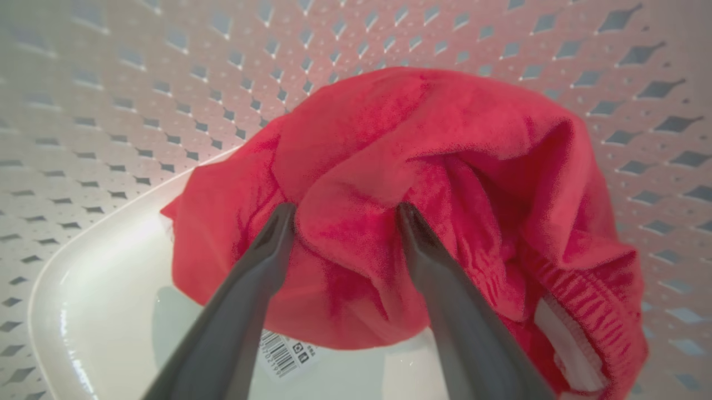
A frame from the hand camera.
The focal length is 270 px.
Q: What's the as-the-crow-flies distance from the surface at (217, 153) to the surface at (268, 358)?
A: 11.9 centimetres
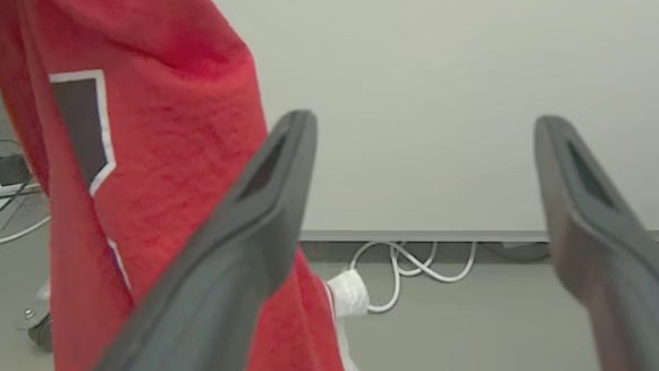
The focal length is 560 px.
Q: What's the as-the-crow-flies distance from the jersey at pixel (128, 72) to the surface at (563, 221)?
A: 12.3 centimetres
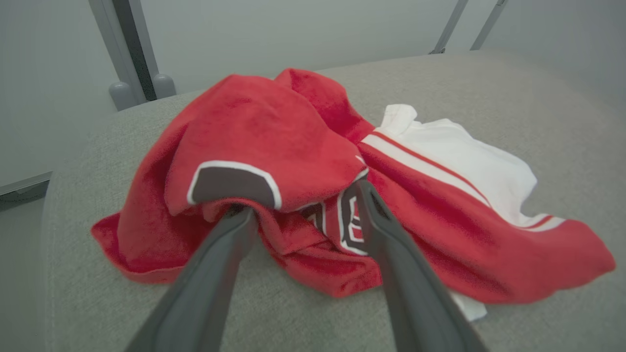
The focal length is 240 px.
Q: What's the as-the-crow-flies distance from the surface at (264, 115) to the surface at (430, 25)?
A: 102.0 centimetres
